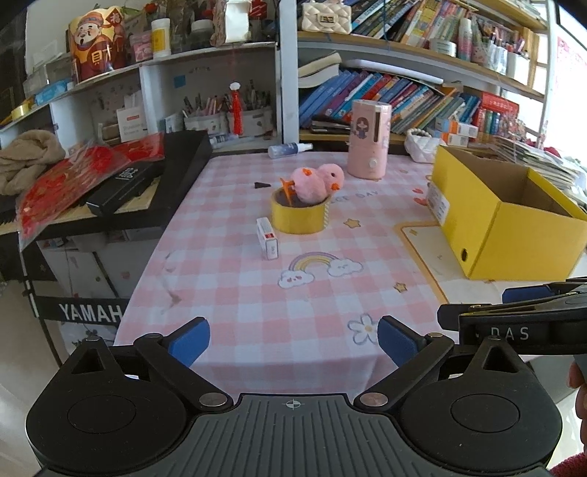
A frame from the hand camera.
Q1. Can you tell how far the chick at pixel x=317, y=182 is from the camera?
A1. roughly 36.1 cm

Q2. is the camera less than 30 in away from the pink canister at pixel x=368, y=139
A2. yes

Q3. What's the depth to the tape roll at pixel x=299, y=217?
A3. roughly 37.2 cm

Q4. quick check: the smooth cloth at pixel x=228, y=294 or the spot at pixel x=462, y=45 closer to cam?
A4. the smooth cloth at pixel x=228, y=294

